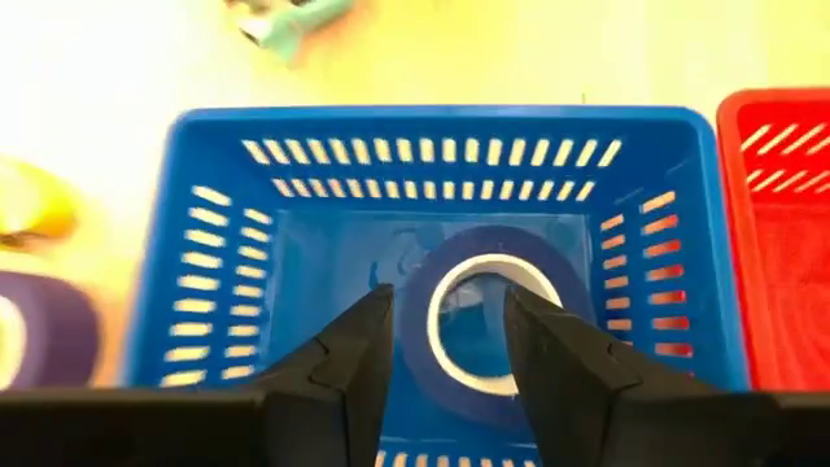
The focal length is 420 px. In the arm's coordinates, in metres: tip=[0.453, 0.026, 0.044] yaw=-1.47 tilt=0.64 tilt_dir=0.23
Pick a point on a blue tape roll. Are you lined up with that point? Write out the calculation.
Blue tape roll: at (545, 265)
Where the gripper would land if lowered straight down: (454, 320)
Offset right in the picture ≈ 0.033 m
Offset up in the picture ≈ 0.019 m
Picture right, in the arm's axes = (cos(yaw), sin(yaw)) = (cos(-1.47), sin(-1.47)) = (0.101, -0.995)
Picture up, in the arm's axes = (-sin(yaw), cos(yaw)) = (0.995, 0.101)
Move = offset right × picture right + offset up × picture up = 0.033 × (0.101, -0.995) + 0.019 × (0.995, 0.101) = (0.022, -0.031) m
Target = tip + move = (0.453, 0.026) + (0.022, -0.031) = (0.475, -0.005) m
Distance to move = √(0.022² + (-0.031)²) = 0.038 m
Lined up (within 0.02 m)? 0.038 ≥ 0.02, so no
